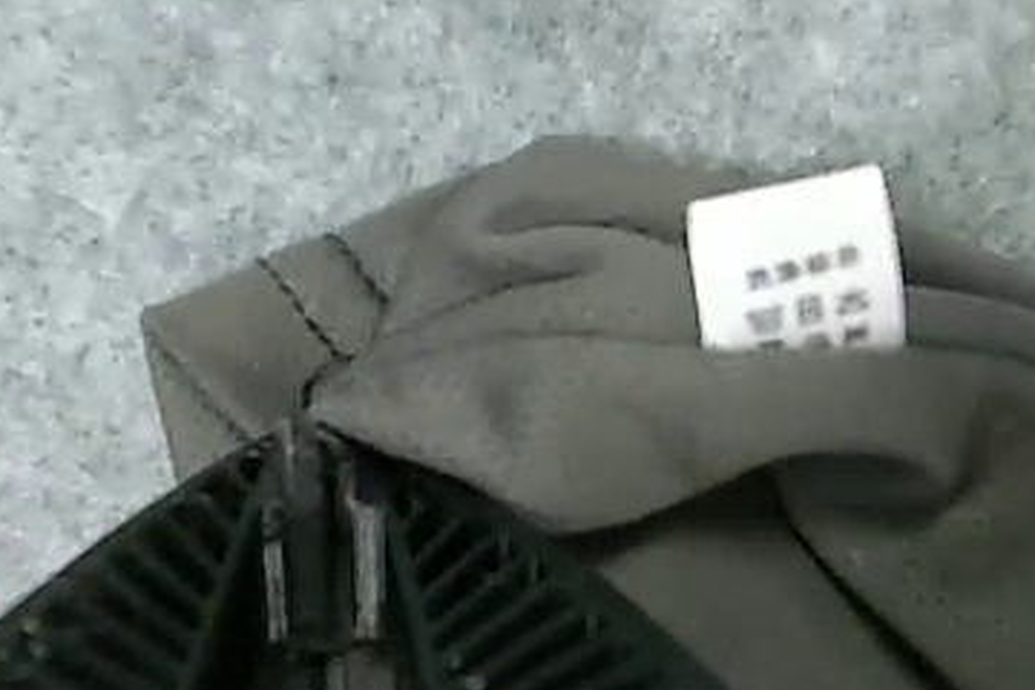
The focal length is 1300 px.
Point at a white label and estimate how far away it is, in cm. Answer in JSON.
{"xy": [800, 263], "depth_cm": 11.7}
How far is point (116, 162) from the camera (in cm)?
12.9
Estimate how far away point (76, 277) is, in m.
0.129
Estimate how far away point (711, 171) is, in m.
0.125
